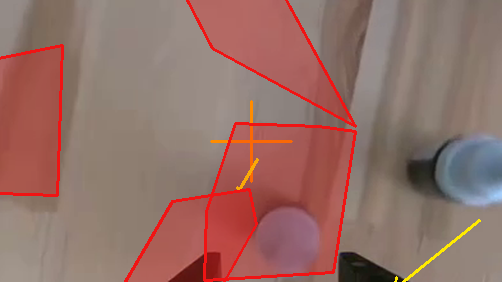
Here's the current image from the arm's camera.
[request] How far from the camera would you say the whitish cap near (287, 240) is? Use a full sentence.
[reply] The camera's distance to the whitish cap near (287, 240) comes out to 10.1 cm.
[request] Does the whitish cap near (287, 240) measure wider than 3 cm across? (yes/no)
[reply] No.
